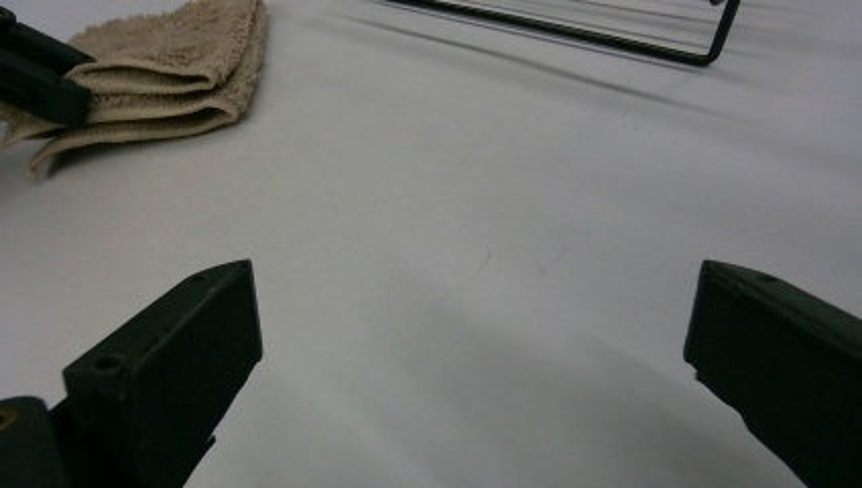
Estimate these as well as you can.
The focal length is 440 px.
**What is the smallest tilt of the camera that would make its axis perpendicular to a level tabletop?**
37 deg

